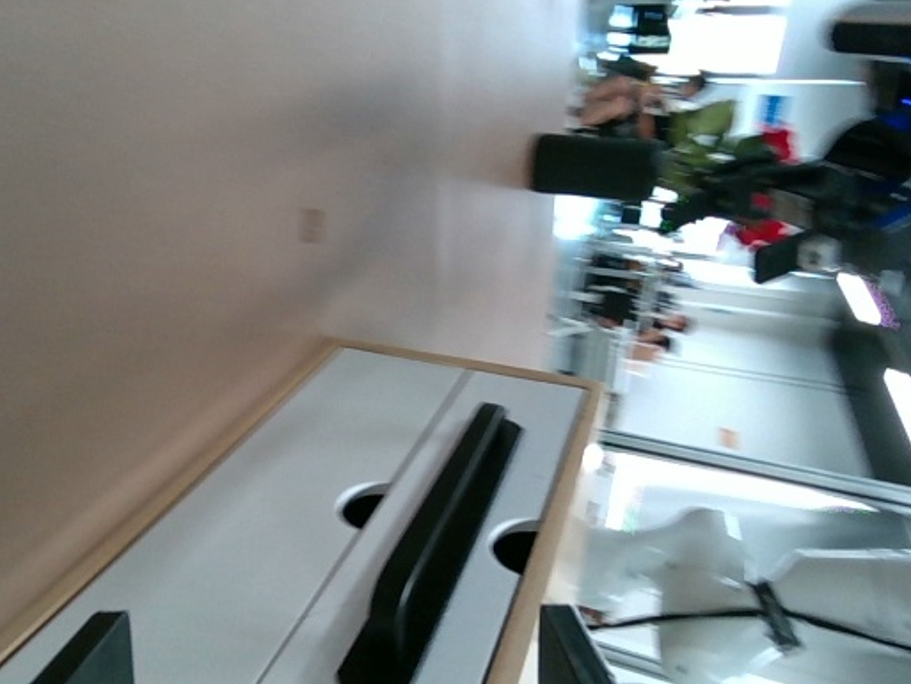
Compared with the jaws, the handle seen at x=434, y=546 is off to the right.
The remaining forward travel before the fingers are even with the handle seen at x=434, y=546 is 0.144 meters.
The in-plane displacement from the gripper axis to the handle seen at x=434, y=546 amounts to 0.034 meters right and 0.034 meters down.
